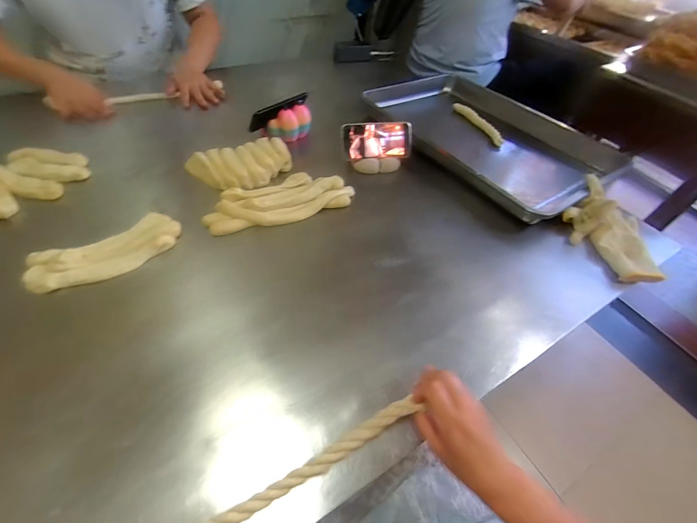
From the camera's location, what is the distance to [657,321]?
5.093ft

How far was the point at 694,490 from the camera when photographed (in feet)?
3.918

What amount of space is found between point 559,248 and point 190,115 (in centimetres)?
98.4

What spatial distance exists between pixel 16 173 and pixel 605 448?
2.031 m

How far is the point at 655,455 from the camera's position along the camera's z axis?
123.3cm

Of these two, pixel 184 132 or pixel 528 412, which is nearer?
pixel 184 132

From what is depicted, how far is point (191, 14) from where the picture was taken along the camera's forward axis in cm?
100.9

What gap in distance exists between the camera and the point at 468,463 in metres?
0.325

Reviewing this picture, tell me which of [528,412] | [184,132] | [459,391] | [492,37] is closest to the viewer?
[459,391]

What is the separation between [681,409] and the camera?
3.687ft

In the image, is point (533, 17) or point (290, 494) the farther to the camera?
point (533, 17)

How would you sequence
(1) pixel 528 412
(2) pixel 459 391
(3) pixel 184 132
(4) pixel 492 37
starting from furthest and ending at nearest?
(1) pixel 528 412 → (4) pixel 492 37 → (3) pixel 184 132 → (2) pixel 459 391

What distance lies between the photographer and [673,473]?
1217 millimetres

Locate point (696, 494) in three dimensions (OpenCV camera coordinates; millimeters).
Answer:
(1265, 847, 1192)

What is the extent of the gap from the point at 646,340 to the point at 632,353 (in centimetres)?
7.7

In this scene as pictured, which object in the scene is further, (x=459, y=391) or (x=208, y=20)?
(x=208, y=20)

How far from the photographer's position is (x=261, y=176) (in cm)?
66.2

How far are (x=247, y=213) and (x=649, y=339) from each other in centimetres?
158.8

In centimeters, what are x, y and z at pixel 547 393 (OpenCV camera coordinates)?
(84.9, 56.2, 140.1)

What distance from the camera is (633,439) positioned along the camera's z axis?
4.150 ft

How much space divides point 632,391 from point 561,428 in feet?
1.108

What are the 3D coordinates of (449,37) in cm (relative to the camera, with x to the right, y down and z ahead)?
(38.7, -86.0, 125.8)

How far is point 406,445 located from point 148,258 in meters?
0.466
